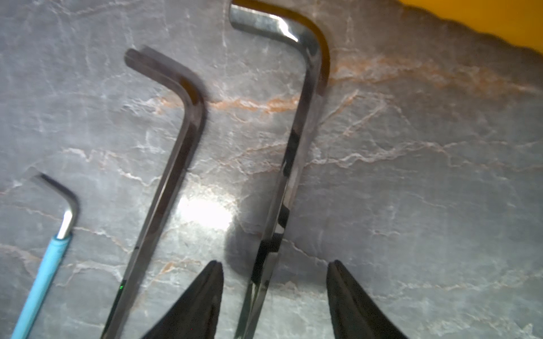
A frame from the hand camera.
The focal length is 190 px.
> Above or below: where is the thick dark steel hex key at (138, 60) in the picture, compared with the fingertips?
Above
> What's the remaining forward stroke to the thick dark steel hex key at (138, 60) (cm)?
3.9cm
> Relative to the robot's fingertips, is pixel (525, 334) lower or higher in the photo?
Lower
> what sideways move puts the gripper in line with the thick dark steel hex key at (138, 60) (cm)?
Left 6.5cm
